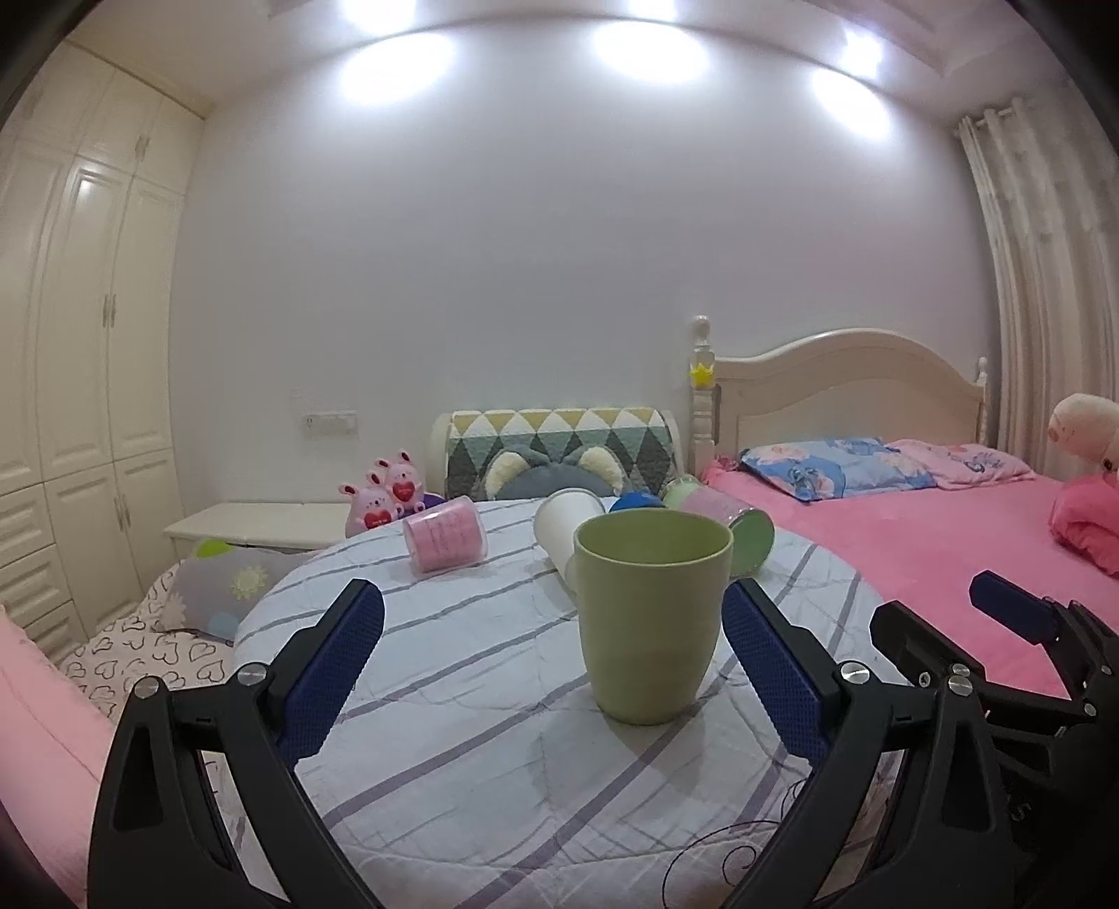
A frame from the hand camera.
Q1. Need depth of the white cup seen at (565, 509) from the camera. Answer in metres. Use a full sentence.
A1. From the lens, the white cup seen at (565, 509) is about 0.383 metres away.

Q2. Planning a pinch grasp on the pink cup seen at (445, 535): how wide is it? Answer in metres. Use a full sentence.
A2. Measured across, the pink cup seen at (445, 535) comes to 0.073 metres.

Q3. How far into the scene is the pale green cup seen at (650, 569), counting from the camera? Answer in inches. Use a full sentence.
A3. From the viewpoint of this photo, the pale green cup seen at (650, 569) is 6.6 inches away.

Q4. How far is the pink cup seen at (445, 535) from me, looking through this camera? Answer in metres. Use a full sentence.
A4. The pink cup seen at (445, 535) lies at roughly 0.384 metres from the camera.

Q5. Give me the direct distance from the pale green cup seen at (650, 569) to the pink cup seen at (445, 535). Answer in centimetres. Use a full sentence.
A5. The real-world distance between the pale green cup seen at (650, 569) and the pink cup seen at (445, 535) is approximately 25.7 centimetres.

